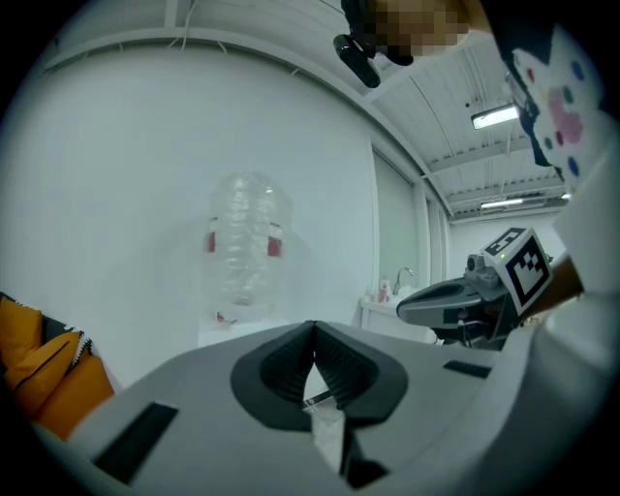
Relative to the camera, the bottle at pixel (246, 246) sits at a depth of 362 millimetres.
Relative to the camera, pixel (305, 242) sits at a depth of 802 millimetres.
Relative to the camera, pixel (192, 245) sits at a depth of 508 millimetres.
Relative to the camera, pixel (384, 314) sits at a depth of 862 millimetres.
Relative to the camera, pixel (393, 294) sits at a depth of 1242 millimetres.
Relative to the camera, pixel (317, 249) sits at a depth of 840 millimetres.
